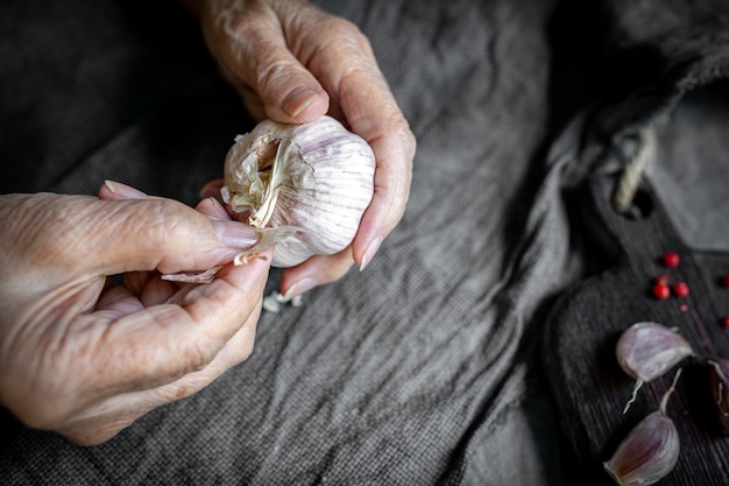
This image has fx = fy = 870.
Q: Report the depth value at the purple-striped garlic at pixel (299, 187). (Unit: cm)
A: Maybe 31.6 centimetres.
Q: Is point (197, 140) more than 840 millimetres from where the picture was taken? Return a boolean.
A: false
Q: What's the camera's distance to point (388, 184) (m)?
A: It's 0.343 metres away.
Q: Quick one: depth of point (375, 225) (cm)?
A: 34.0 centimetres from the camera.
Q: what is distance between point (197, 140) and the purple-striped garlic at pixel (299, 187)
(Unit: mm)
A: Around 124 millimetres, point to point.
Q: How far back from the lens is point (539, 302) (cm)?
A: About 39.9 centimetres.
